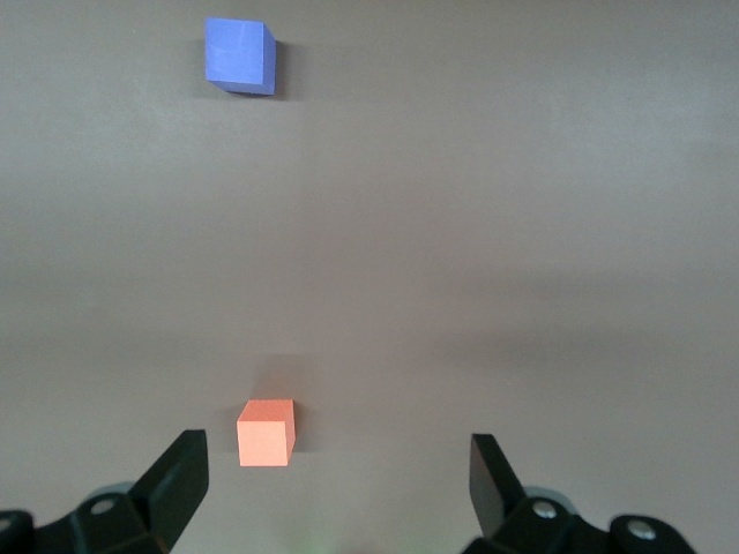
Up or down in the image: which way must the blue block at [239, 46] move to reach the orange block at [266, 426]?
down

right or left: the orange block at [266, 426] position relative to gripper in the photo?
left

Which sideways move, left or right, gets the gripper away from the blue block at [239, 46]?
right

